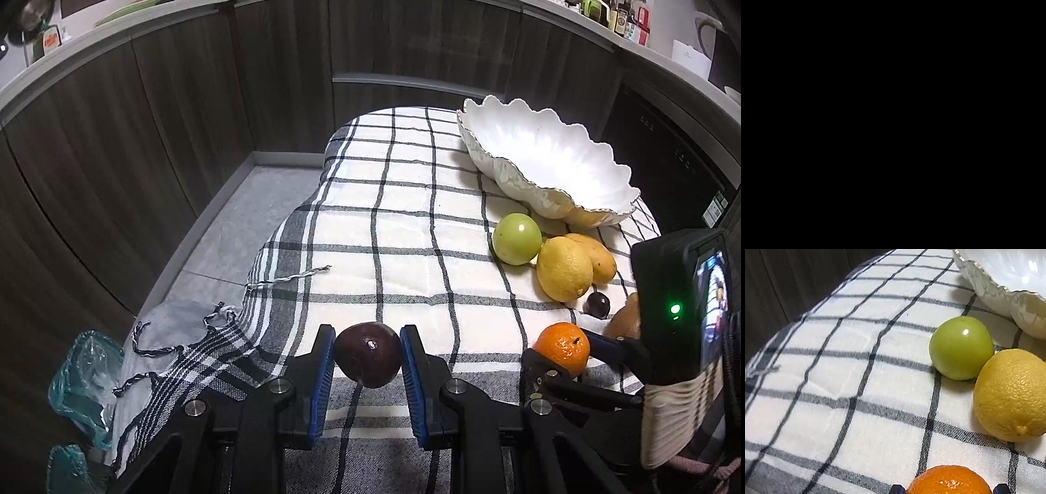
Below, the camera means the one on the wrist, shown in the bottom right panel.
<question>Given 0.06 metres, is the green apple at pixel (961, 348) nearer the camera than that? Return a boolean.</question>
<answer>false</answer>
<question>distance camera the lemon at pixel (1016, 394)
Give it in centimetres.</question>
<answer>10.5 centimetres, roughly.</answer>
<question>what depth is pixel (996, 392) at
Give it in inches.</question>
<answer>That's 4.5 inches.</answer>
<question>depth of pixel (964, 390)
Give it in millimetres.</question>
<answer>About 167 millimetres from the camera.</answer>
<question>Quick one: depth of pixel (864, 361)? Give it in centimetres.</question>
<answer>About 20.2 centimetres from the camera.</answer>
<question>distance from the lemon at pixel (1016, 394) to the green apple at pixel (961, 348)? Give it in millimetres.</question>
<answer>It comes to 53 millimetres.</answer>
